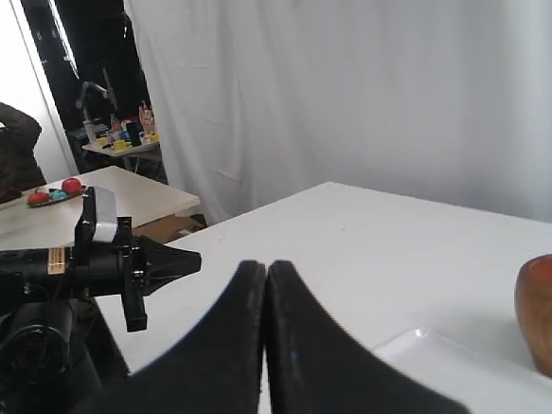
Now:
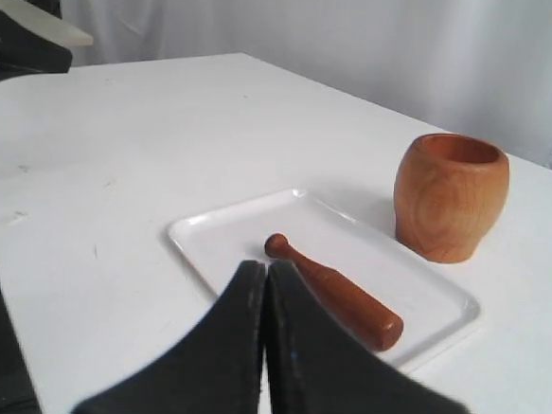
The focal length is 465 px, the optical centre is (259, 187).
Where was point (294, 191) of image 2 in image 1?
[417, 332]
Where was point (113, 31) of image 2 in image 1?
[211, 180]
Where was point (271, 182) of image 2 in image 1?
[390, 322]
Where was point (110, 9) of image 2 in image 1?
[206, 163]
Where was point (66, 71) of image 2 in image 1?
[198, 269]
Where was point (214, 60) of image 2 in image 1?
[306, 196]
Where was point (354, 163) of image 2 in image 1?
[469, 284]
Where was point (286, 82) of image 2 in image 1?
[378, 204]
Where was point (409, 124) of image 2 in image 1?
[517, 227]
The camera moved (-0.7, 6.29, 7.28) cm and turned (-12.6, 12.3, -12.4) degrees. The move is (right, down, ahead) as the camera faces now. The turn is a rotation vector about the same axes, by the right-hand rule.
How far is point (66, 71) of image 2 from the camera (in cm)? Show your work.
Match in image 1: (198, 269)
Lens distortion: small
Corrected for the turn = (198, 269) rotated by (12.6, -12.3, 12.4) degrees = (88, 141)
Parallax in y = 141 - 71 = 70 px
Pixels from centre = 141 - 187 = -46 px
Depth = (focal length * move down - pixels from centre * move ahead) / parallax = (465 * 6.29 - (-46) * 7.28) / 70 = (2924.85 - (-334.88)) / 70 = 3259.73 / 70 = 46.6 cm
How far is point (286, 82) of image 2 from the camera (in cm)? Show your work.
Match in image 1: (378, 204)
Lens distortion: small
Corrected for the turn = (378, 204) rotated by (12.6, -12.3, 12.4) degrees = (282, 116)
Parallax in y = 116 - 82 = 34 px
Pixels from centre = 116 - 187 = -71 px
Depth = (focal length * move down - pixels from centre * move ahead) / parallax = (465 * 6.29 - (-71) * 7.28) / 34 = (2924.85 - (-516.88)) / 34 = 3441.73 / 34 = 101.2 cm
